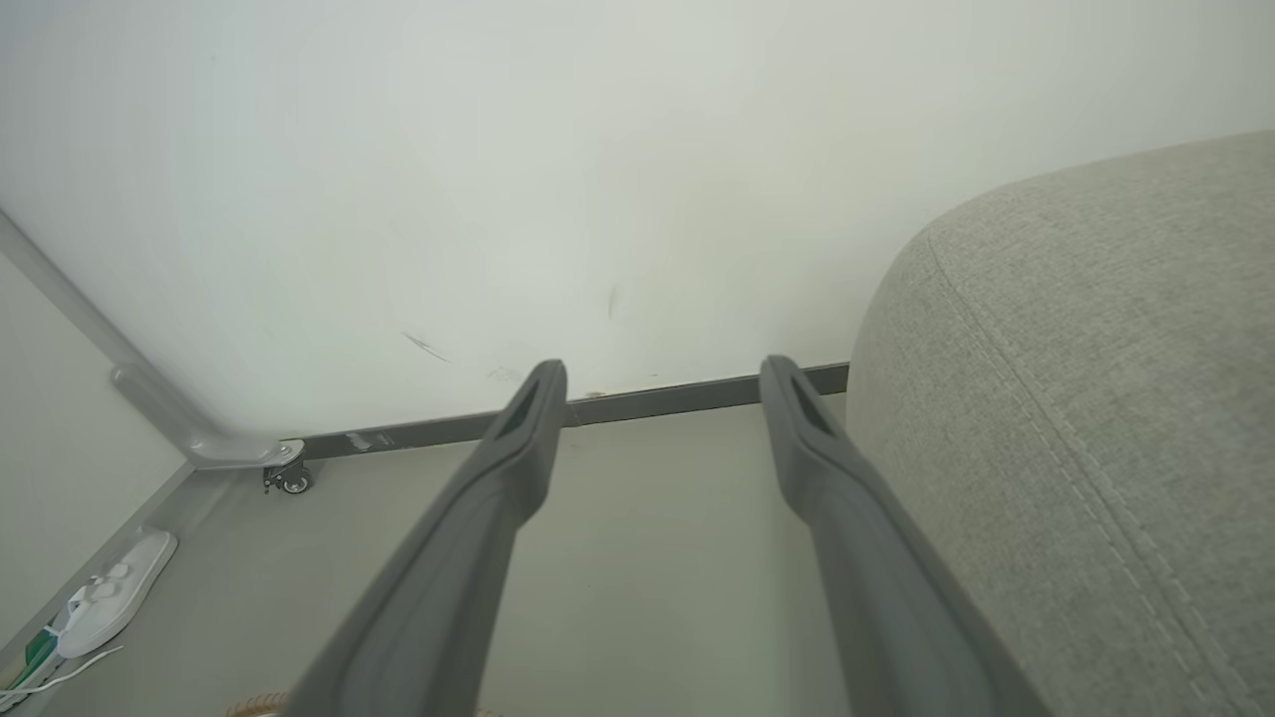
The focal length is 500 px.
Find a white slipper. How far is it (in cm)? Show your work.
Location: (104, 603)
Edges: (97, 576), (134, 612)
Size in the image = sqrt((134 - 97)^2 + (612 - 576)^2) = 52 px
True size ≈ 6.6 cm
Distance = focal length * true size / size in the image = 500 * 6.6 / 52 = 63.5 cm
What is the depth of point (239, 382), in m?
0.694
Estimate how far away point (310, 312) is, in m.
0.602
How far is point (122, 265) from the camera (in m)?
0.583
